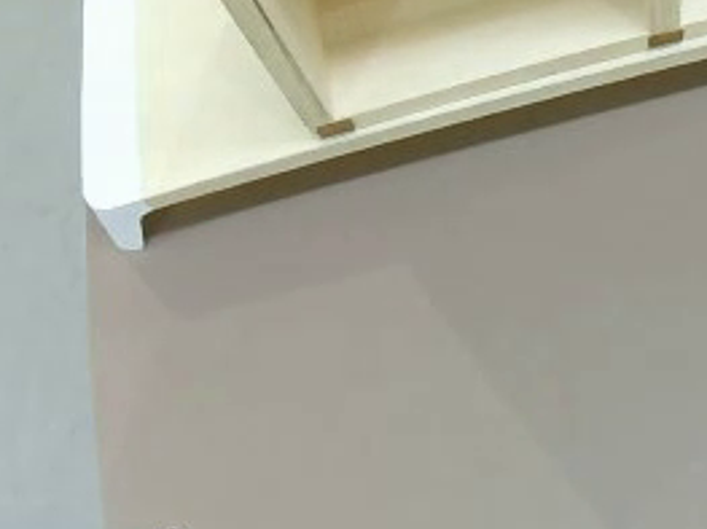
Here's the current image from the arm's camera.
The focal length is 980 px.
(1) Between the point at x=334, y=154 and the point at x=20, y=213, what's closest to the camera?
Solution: the point at x=334, y=154
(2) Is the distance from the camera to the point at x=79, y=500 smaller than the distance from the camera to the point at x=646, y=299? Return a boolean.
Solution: false
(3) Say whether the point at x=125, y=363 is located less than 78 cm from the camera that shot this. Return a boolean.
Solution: true
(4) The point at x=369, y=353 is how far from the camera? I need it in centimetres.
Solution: 55.7 cm
